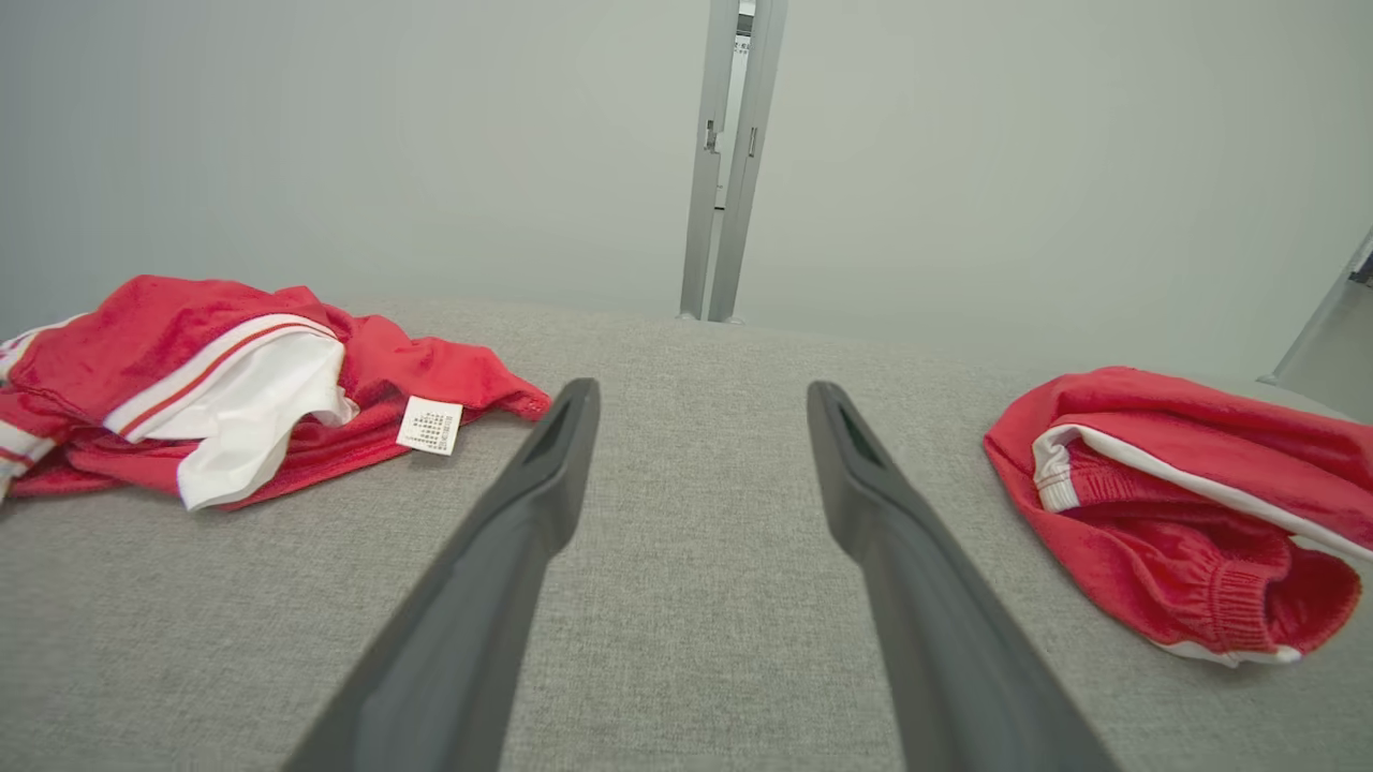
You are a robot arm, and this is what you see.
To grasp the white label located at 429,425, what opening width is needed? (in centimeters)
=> around 2.7 cm
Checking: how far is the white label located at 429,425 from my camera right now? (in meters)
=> around 0.265 m
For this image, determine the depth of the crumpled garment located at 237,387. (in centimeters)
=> around 26.6 cm
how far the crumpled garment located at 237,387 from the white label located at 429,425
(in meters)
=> around 0.105 m
